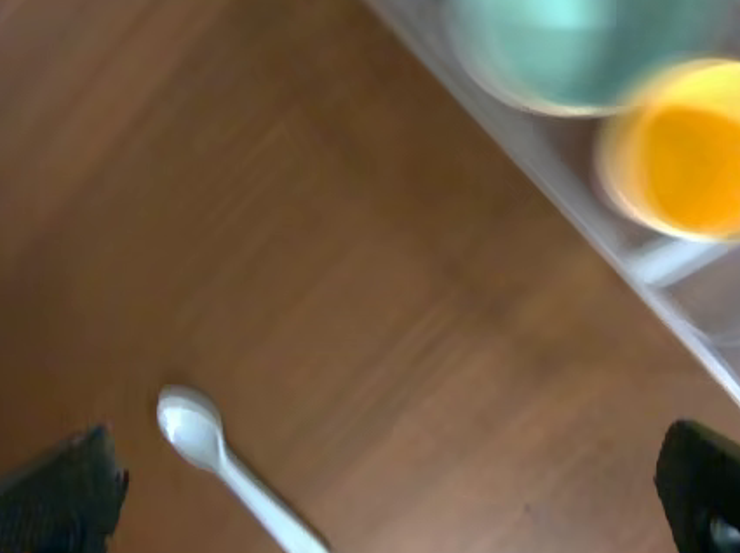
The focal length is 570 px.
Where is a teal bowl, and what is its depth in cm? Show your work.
Location: (577, 11)
Opposite edges: (448, 27), (716, 27)
Size in pixels = 716 - 448 = 268 px
Real size ≈ 15.9 cm
Depth = focal length · real size / size in pixels = 570 · 15.9 / 268 = 33.8 cm
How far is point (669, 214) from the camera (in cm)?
25.2
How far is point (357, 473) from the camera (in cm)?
38.9
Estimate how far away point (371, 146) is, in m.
0.372
